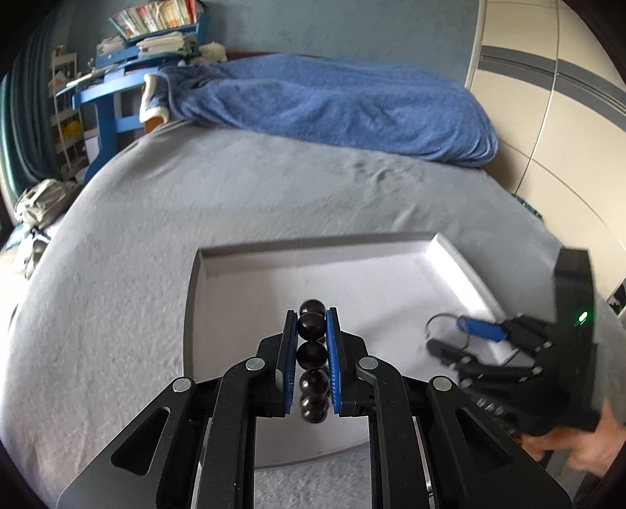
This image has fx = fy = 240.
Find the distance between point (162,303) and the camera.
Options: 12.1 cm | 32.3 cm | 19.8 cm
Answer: 19.8 cm
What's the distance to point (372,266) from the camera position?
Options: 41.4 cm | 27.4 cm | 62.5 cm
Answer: 27.4 cm
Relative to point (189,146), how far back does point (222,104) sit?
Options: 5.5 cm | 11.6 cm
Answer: 11.6 cm
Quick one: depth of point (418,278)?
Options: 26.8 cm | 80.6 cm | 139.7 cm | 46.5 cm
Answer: 26.8 cm
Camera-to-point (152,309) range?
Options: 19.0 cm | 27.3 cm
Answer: 19.0 cm
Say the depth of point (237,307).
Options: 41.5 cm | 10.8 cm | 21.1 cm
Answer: 21.1 cm
